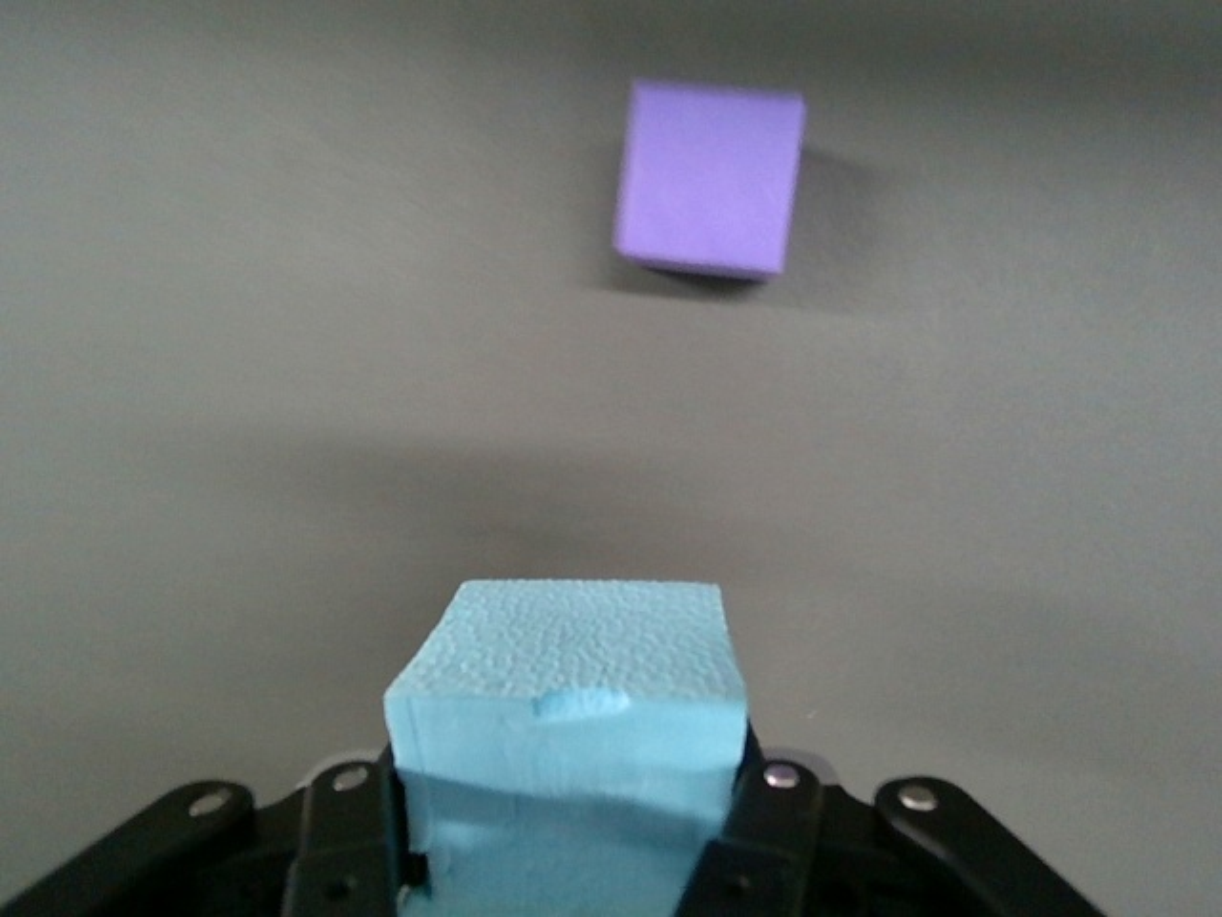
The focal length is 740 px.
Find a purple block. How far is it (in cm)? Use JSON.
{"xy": [707, 174], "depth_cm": 26.9}
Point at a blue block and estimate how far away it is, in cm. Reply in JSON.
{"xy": [569, 736], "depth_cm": 11.6}
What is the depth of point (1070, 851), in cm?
35.4
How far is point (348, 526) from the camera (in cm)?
37.2
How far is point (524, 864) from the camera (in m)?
0.120
